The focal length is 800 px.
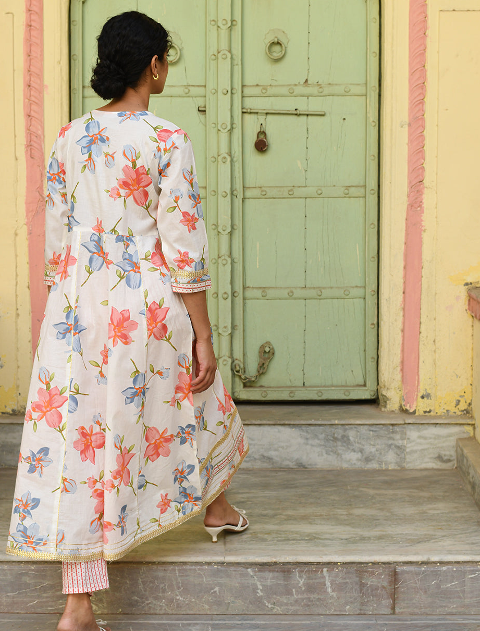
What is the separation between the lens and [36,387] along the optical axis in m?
2.29

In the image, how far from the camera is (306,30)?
3.43 meters

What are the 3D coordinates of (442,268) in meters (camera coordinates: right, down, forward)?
(0.86, -0.20, 3.41)

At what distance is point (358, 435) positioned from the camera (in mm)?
3456

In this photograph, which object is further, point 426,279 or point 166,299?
point 426,279

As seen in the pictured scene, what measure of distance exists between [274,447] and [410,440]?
0.58 metres

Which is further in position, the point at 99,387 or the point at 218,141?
the point at 218,141

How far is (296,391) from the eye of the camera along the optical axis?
3.62 m

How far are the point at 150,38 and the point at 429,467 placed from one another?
7.11 ft

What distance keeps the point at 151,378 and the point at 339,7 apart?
77.8 inches

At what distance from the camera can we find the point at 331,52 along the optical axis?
11.3ft

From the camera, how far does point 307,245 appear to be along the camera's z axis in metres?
3.54

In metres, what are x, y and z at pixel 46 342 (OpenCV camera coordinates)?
(-0.55, 0.08, 2.29)

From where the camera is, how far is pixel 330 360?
3622mm

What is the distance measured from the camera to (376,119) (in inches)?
136

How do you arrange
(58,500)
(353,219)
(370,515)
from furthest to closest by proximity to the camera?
(353,219), (370,515), (58,500)

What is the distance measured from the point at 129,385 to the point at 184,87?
1.67m

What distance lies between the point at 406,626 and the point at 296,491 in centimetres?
79

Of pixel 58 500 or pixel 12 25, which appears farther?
pixel 12 25

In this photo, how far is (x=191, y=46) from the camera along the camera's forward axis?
342 cm

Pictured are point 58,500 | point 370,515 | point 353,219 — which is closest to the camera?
point 58,500

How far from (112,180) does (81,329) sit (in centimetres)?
43

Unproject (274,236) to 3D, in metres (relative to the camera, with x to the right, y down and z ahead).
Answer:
(0.15, -0.35, 3.55)
